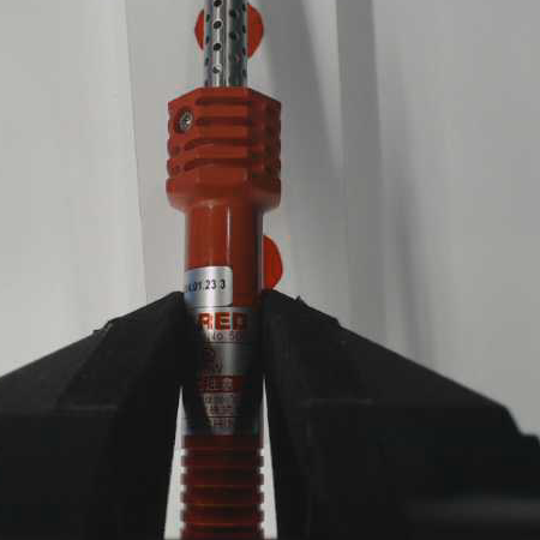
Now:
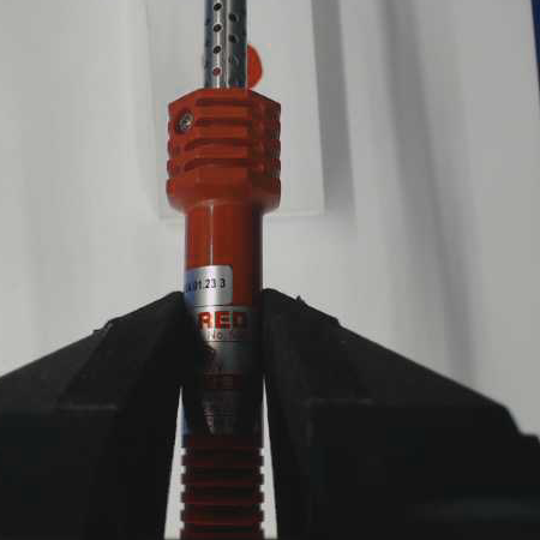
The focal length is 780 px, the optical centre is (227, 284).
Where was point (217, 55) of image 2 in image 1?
moved
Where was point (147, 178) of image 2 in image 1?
hidden
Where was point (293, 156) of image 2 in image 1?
hidden
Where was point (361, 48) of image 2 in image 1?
[407, 205]
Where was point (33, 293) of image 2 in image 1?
hidden
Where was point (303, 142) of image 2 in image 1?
hidden
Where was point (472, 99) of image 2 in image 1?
out of view
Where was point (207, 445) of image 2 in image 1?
moved
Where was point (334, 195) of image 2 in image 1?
hidden
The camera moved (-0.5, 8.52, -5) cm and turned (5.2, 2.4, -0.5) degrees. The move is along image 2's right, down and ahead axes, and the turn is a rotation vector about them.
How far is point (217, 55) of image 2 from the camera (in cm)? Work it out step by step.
Match in image 1: it moved, so can't triangulate
Depth ≈ 16.2 cm
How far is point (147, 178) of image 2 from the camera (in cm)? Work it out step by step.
Match in image 1: hidden, so can't triangulate
Depth ≈ 28.3 cm
